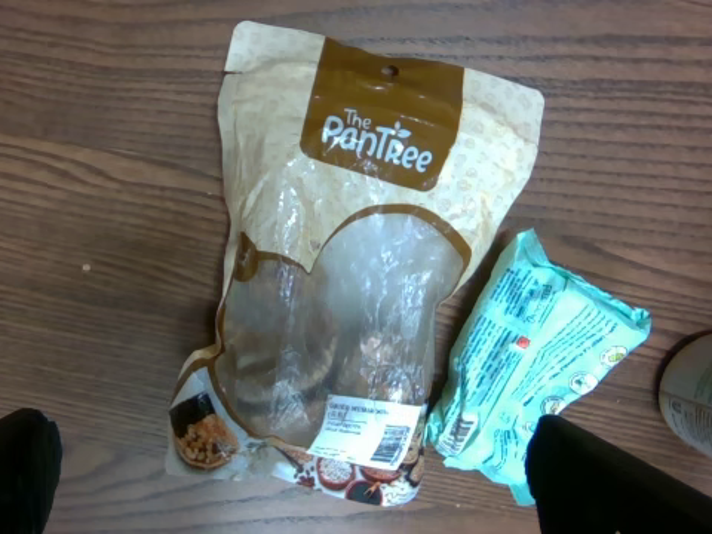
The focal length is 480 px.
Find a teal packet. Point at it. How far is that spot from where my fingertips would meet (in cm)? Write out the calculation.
Where the fingertips would meet: at (282, 437), depth ~ 9.5 cm
Teal packet: at (549, 333), depth ~ 22.6 cm
Ahead = object depth - fingertip depth = 22.6 - 9.5 = 13.1 cm
Right of the fingertips ~ 12.5 cm
Down from the fingertips ~ -0.3 cm
Total distance = sqrt(ahead**2 + right**2 + down**2) = sqrt(13.1**2 + 12.5**2 + (-0.3)**2) = 18.1 cm
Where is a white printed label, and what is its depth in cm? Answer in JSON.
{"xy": [368, 427], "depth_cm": 22.9}
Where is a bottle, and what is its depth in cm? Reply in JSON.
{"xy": [708, 395], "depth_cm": 23.3}
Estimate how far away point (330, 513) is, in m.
0.278
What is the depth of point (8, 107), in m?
0.239
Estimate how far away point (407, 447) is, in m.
0.240
